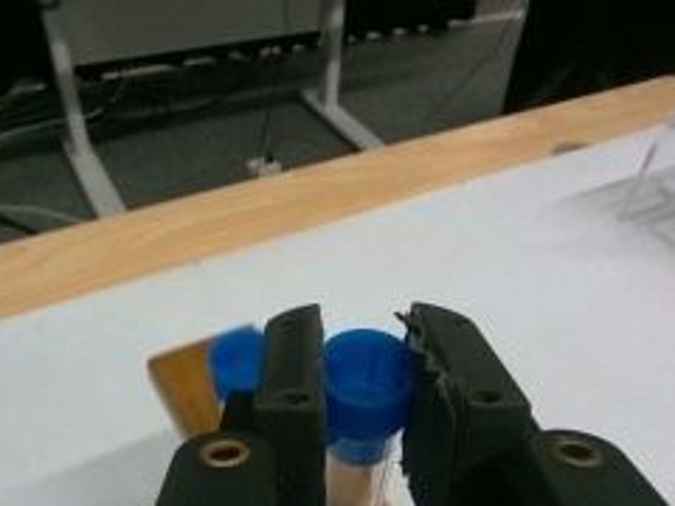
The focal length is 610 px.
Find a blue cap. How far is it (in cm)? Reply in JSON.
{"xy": [369, 386], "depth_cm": 9.0}
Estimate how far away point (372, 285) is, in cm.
34.6
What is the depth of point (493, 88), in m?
2.099
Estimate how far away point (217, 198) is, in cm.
44.1
